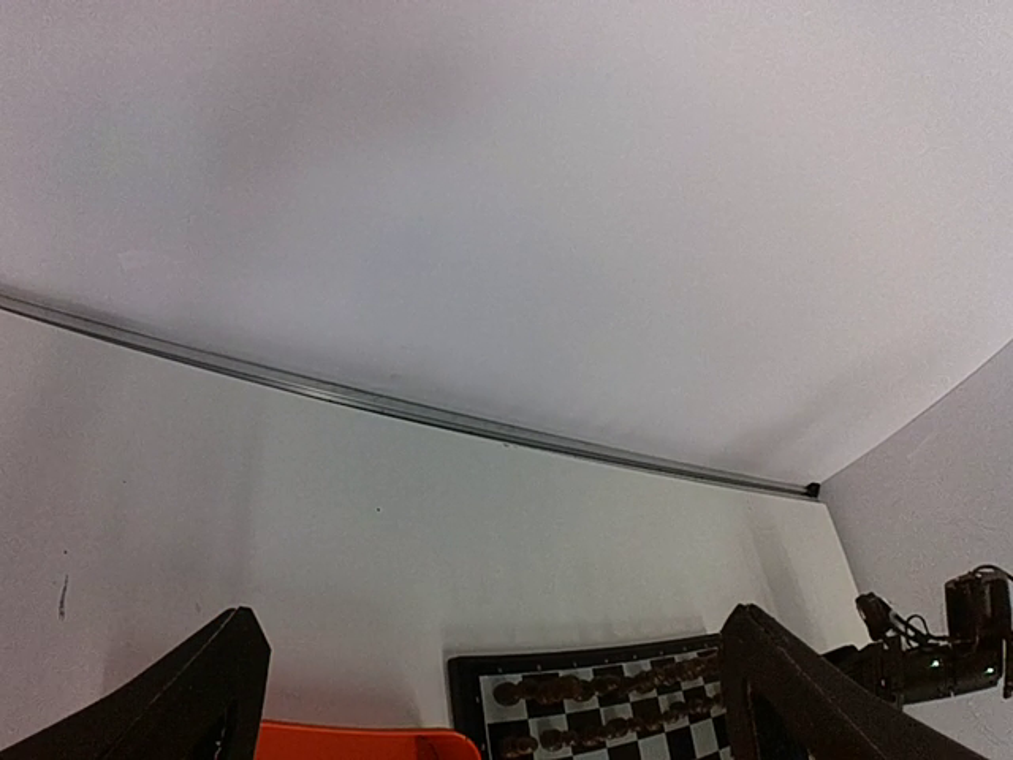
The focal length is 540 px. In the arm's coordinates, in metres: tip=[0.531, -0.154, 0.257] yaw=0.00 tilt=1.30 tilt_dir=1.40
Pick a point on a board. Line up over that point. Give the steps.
Board: pixel (694, 737)
Where the gripper would land: (282, 728)
Gap right in the image: about 0.331 m
Gap up in the image: about 0.018 m
Image right, in the arm's axes = (cos(yaw), sin(yaw)) = (cos(0.00), sin(0.00)) = (1.000, 0.000)
Image up, in the arm's axes = (-sin(yaw), cos(yaw)) = (0.000, 1.000)
Move = gap right * image right + gap up * image up = 0.331 * (1.000, 0.000) + 0.018 * (0.000, 1.000) = (0.331, 0.018) m
Target = tip + move = (0.531, -0.154) + (0.331, 0.018) = (0.862, -0.136) m
Distance to move = sqrt(0.331^2 + 0.018^2) = 0.331 m
Lined up before the move (within 0.02 m)? 0.331 >= 0.02, so no
